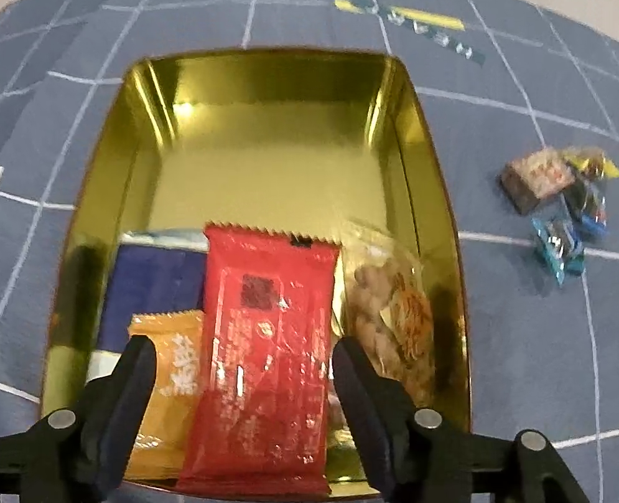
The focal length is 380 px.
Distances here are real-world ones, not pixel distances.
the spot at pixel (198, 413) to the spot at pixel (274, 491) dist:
4.1 centimetres
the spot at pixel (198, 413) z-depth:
13.0 centimetres
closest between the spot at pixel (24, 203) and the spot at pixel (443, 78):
The spot at pixel (24, 203)
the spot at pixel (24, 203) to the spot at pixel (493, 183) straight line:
32.7 centimetres
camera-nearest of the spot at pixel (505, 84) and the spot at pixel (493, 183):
The spot at pixel (493, 183)
